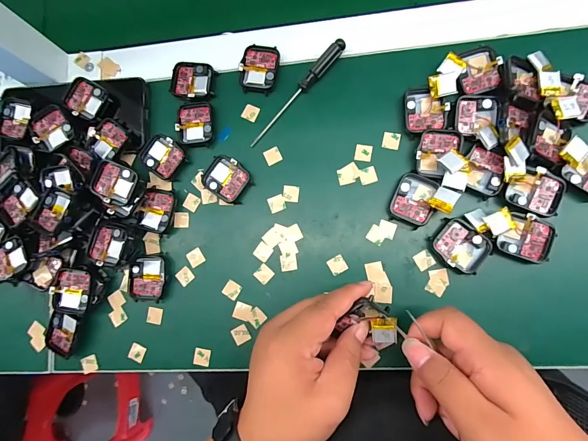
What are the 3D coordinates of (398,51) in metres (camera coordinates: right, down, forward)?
(0.099, -0.161, 0.313)

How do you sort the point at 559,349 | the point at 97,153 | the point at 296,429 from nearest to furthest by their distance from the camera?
the point at 296,429
the point at 559,349
the point at 97,153

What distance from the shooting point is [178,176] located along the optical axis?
13.11 inches

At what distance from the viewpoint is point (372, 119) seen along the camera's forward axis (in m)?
0.318

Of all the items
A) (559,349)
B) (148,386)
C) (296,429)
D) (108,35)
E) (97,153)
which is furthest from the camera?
(148,386)

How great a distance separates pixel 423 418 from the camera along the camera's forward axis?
24.6cm

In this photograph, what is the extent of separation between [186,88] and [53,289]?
23.8 cm

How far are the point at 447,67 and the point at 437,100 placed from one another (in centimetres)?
2.7

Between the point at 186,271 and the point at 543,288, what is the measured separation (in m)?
0.322

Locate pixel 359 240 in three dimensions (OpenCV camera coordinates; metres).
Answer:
(0.061, 0.019, 0.306)

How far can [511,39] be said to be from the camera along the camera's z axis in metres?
0.301

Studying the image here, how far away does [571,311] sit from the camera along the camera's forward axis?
274 millimetres

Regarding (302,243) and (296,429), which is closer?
(296,429)

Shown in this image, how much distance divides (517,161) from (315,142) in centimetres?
17.5

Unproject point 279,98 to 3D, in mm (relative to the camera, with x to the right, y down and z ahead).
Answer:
(-15, -122, 328)

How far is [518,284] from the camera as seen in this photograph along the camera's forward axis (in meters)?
0.282

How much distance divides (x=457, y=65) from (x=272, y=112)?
0.576 feet

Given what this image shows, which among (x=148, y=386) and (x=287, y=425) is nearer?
(x=287, y=425)

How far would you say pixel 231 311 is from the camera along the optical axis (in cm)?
31.5

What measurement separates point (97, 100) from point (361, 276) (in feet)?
1.053

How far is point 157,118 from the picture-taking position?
1.132ft

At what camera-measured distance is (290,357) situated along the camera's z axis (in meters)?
0.218

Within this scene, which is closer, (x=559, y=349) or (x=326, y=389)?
(x=326, y=389)
